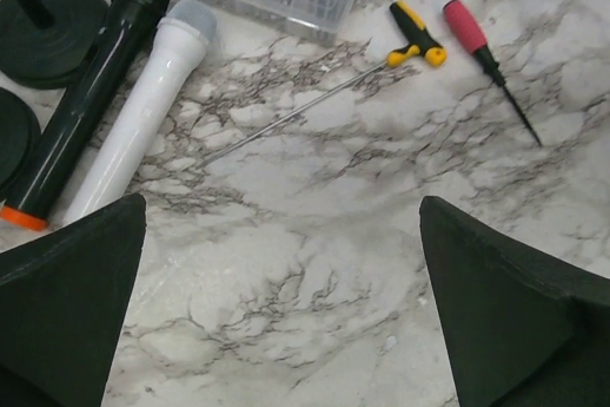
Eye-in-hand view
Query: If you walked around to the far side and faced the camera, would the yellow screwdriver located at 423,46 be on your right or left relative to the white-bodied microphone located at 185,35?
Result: left
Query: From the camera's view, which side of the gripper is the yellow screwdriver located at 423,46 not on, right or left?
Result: left
